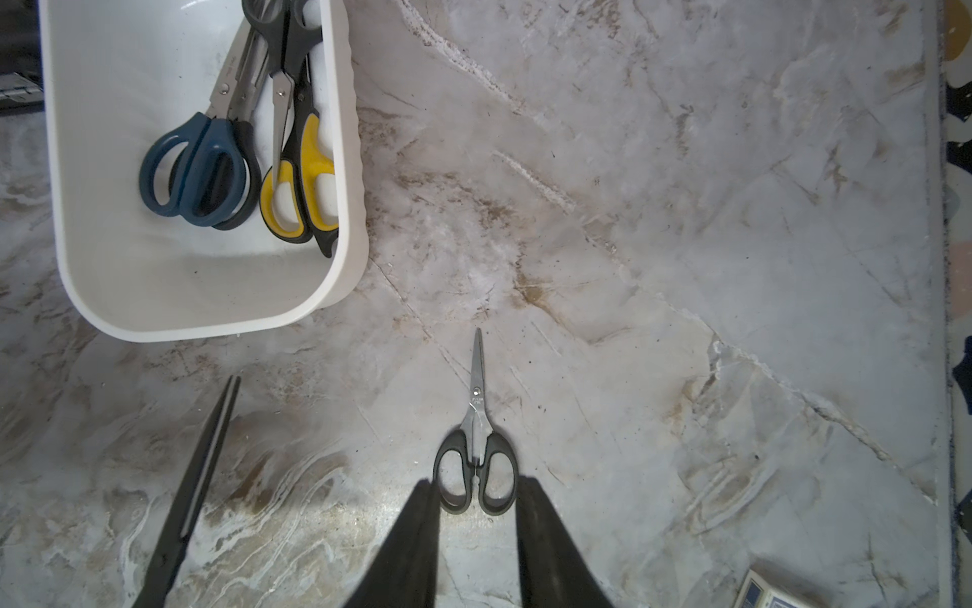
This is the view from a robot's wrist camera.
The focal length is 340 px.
Operator: How far forward until the jaws are level with the scissors at 474,440, in metres? Format: JSON
Robot: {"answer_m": 0.113}
Operator: How far must the fingertips go to be at the shallow white plastic tub at 160,279, in metres? Format: JSON
Robot: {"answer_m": 0.265}
Operator: For the scissors at 474,440, what's the left/right correction for the gripper, in metres? Format: JSON Use signs: + is right.
Robot: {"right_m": -0.005}
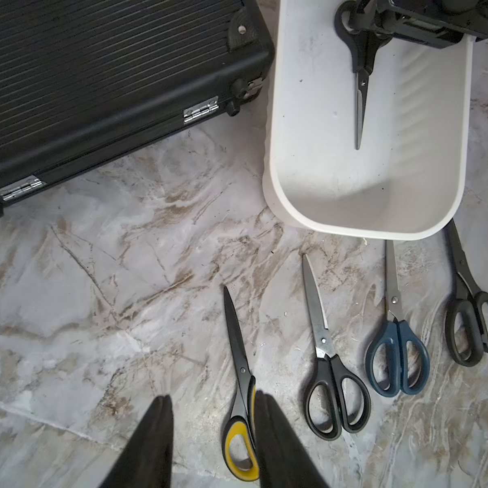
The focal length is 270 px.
Operator: How far forward until the jaws are level with the white storage box at 386,190, in metres? Format: JSON
Robot: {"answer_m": 0.214}
Operator: How far must the fingertips go to be at the blue-grey scissors at 395,334, in metres? Format: JSON
Robot: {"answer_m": 0.250}
Operator: For the white storage box at 386,190, what's the left/right correction for the gripper, in metres? Format: JSON Positive means right.
Robot: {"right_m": 0.176}
